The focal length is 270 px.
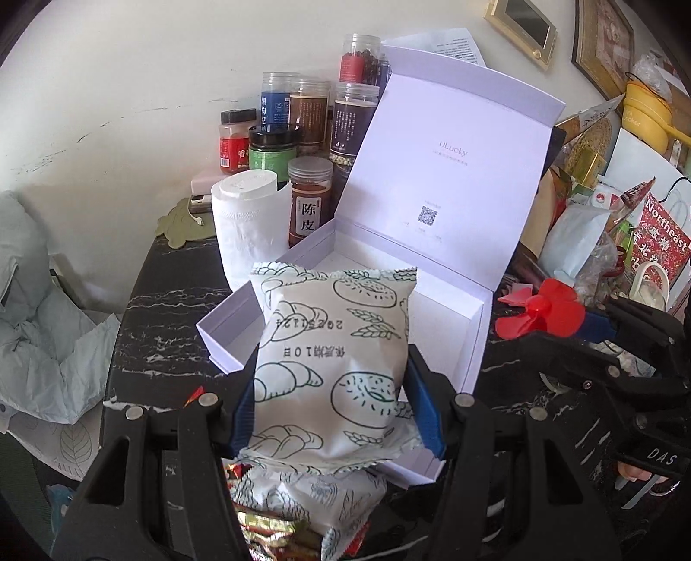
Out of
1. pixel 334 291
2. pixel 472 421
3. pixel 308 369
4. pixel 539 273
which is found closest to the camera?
pixel 472 421

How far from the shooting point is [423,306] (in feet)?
1.047

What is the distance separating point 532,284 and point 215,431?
0.475 metres

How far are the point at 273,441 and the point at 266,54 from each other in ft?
1.631

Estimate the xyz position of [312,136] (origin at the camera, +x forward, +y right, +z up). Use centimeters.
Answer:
(35.1, -3.6, 20.6)

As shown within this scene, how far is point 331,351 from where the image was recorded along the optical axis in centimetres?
8.7

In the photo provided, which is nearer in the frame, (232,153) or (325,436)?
(325,436)

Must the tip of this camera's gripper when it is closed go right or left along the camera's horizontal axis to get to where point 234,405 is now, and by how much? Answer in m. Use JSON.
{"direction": "left", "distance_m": 0.031}

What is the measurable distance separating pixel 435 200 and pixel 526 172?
122 mm

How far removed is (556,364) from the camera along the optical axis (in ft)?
0.271

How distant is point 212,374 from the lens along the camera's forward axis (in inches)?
8.94

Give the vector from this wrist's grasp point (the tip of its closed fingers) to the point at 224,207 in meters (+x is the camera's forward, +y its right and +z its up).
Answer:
(0.092, -0.103, 0.098)

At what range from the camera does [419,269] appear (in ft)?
1.029

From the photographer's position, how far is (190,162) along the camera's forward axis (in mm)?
412

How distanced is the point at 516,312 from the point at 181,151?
2.074 feet

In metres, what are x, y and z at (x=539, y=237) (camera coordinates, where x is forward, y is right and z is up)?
(0.357, 0.349, 0.068)

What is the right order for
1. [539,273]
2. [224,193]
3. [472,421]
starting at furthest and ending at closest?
[539,273], [224,193], [472,421]

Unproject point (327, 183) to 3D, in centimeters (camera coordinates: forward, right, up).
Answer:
(32.7, -1.3, 12.0)

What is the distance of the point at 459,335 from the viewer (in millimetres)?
291

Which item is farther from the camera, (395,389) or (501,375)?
(501,375)

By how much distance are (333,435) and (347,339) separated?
35 mm

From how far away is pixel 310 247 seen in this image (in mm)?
315

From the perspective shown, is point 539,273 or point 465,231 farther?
point 539,273

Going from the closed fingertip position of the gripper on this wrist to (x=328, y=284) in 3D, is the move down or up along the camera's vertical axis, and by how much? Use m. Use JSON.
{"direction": "up", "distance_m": 0.032}

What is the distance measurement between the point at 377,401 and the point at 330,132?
388 millimetres

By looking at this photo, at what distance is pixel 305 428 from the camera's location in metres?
0.078

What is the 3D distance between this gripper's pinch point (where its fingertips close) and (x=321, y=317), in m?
0.040
